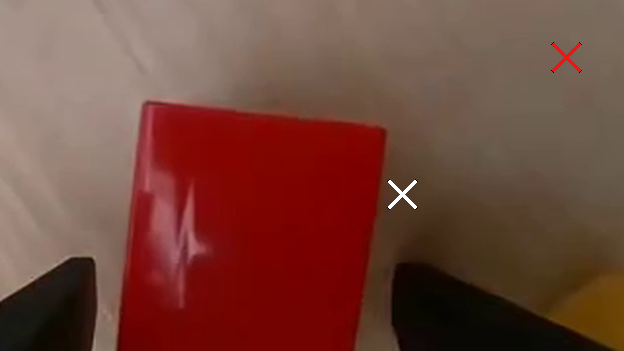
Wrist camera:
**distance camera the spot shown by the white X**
approximately 109 millimetres

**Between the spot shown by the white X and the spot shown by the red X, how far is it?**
approximately 33 millimetres

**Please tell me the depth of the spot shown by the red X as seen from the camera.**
approximately 107 millimetres

